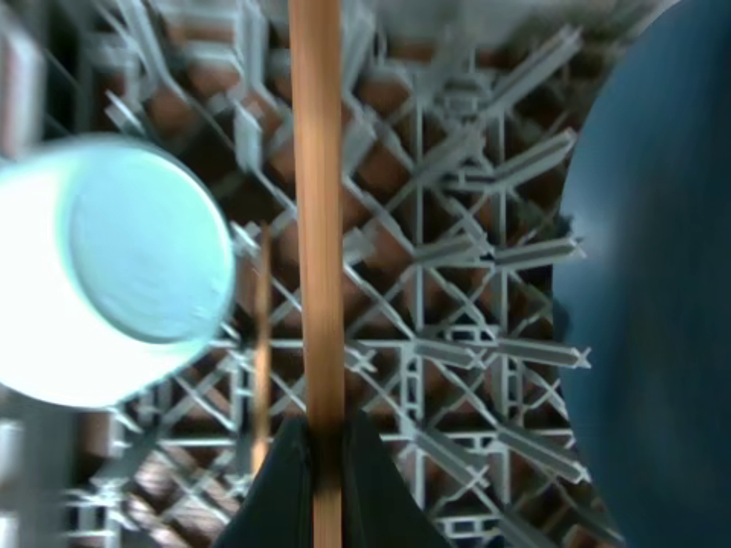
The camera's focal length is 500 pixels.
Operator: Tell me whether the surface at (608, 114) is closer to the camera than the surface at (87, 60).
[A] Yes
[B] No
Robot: A
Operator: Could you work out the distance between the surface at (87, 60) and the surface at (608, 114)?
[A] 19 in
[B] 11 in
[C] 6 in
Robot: B
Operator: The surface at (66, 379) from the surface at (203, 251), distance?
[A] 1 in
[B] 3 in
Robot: B
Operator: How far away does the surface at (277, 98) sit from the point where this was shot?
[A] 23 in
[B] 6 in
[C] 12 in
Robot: C
